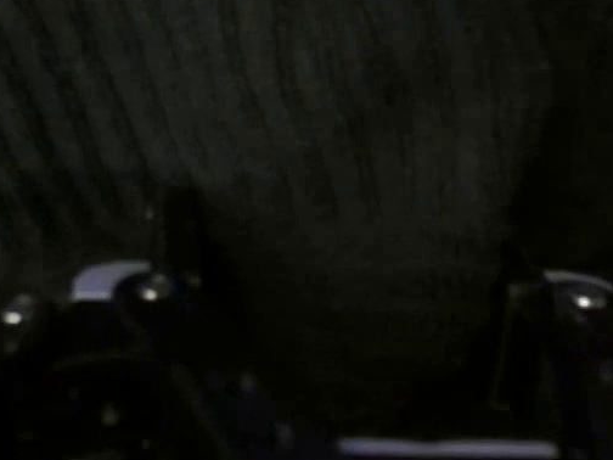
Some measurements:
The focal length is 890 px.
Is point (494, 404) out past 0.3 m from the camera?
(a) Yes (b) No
b
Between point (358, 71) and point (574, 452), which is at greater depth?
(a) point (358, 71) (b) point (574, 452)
a
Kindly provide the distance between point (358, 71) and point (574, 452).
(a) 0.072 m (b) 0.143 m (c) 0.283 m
a
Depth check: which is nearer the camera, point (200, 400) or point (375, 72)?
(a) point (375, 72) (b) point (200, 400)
b
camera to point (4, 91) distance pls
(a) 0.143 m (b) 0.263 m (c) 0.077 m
a
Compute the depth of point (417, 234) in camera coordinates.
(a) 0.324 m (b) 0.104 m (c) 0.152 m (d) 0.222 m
c
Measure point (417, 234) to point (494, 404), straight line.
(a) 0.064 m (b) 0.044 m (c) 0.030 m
c
